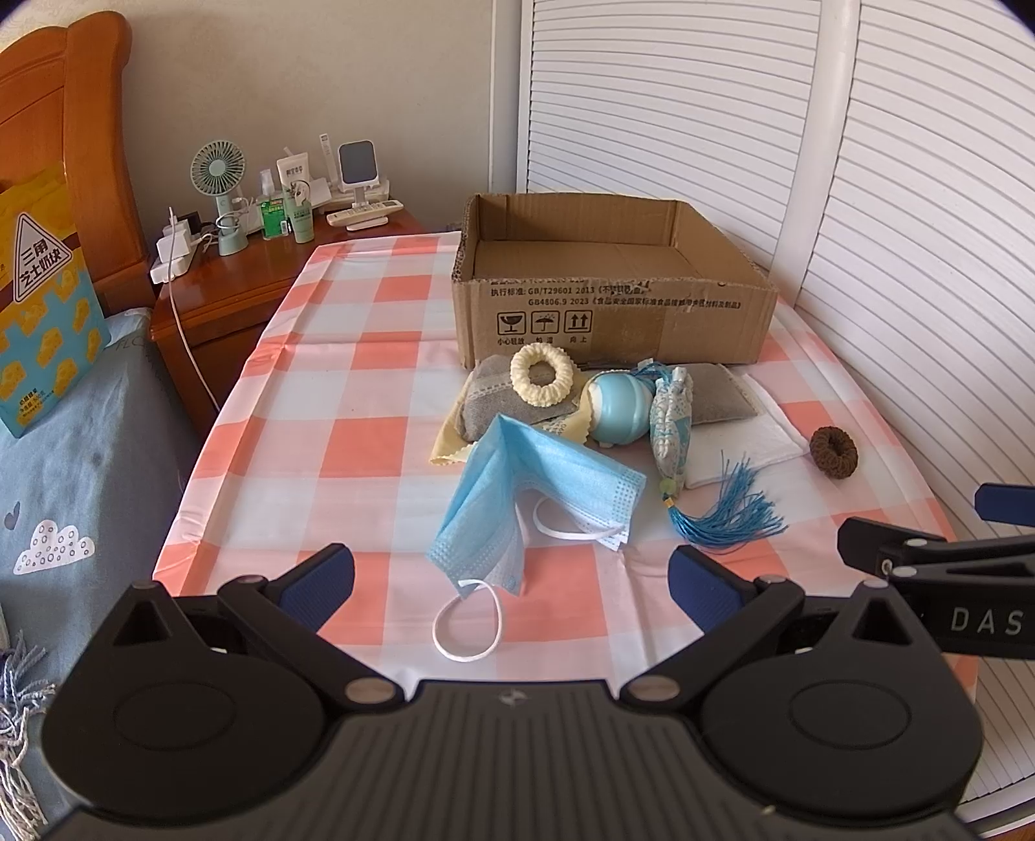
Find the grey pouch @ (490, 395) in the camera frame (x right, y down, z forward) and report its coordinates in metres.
(-0.013, -0.026, 0.320)

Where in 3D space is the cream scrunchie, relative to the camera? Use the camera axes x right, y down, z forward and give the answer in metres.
(0.017, -0.025, 0.307)

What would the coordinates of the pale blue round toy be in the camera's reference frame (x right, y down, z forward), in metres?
(0.068, -0.022, 0.293)

